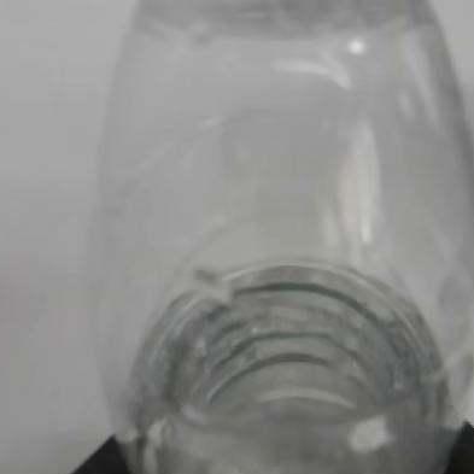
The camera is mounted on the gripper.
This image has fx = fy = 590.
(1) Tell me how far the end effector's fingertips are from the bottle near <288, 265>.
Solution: 13.2cm
